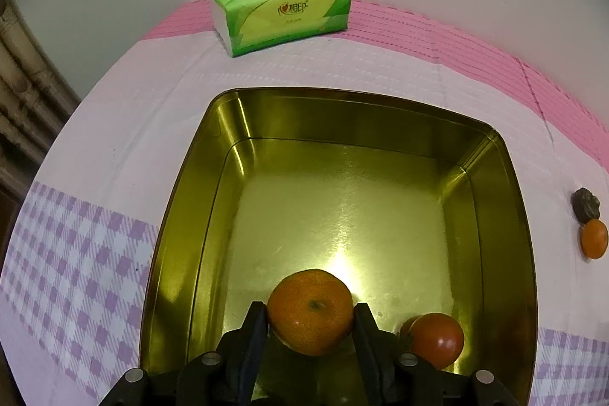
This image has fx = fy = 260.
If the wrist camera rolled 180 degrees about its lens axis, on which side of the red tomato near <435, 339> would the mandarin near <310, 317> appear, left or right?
Right.
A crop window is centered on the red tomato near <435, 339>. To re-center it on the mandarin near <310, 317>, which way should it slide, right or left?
Left.
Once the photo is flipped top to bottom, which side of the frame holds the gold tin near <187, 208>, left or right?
Left.
